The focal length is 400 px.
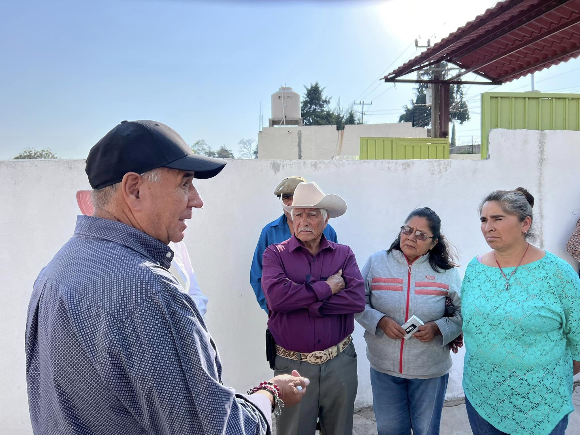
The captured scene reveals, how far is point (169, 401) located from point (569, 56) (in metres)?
6.03

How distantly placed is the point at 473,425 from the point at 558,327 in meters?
0.76

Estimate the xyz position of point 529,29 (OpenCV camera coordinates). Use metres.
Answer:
(2.70, -2.12, 4.46)

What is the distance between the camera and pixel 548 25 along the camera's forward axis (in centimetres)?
436

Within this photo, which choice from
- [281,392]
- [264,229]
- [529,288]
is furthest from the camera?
[264,229]

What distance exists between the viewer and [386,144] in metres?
5.35

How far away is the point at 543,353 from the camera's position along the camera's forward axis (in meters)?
1.96

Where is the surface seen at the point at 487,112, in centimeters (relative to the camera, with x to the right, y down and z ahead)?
(188, -100, 377)

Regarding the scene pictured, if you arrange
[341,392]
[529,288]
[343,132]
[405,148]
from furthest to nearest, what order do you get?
[343,132], [405,148], [341,392], [529,288]

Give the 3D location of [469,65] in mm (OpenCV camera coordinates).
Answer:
(2642, -2230, 5809)

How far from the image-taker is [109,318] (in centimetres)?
88

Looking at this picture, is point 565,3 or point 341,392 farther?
point 565,3

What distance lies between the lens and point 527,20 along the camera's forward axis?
4.00 metres

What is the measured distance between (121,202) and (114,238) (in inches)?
4.2

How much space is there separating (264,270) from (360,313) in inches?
26.4

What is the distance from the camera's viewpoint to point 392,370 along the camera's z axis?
247 centimetres

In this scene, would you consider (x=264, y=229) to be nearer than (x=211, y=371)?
No

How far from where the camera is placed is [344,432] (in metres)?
2.46

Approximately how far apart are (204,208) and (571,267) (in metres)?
2.50

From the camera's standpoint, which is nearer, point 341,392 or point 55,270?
point 55,270

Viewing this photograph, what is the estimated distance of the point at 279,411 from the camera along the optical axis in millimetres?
1373

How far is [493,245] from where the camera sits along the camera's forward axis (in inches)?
84.7

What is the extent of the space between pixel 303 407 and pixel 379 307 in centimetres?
78
